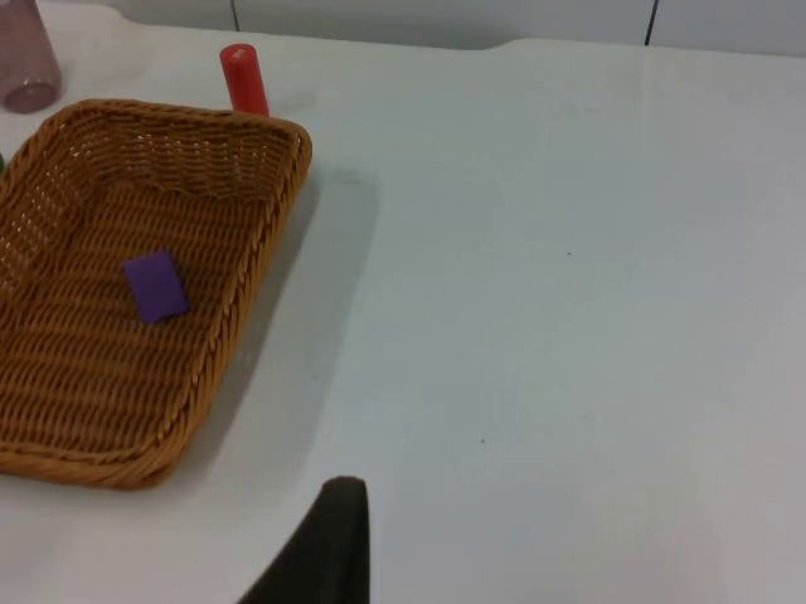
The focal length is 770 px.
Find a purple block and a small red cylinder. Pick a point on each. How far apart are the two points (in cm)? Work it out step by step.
Purple block: at (153, 277), depth ≈ 50.1 cm
Small red cylinder: at (239, 57), depth ≈ 61.1 cm
Difference in the image plane ≈ 18.4 cm
Depth difference = 61.1 − 50.1 = 11.0 cm
Distance = √(difference in the image plane² + depth difference²) = √(18.4² + 11.0²) = 21.4 cm
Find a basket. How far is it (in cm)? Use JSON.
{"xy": [119, 181], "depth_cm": 59.2}
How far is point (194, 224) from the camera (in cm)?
56.6
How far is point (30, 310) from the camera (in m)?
0.508
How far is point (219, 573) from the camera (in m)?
0.394
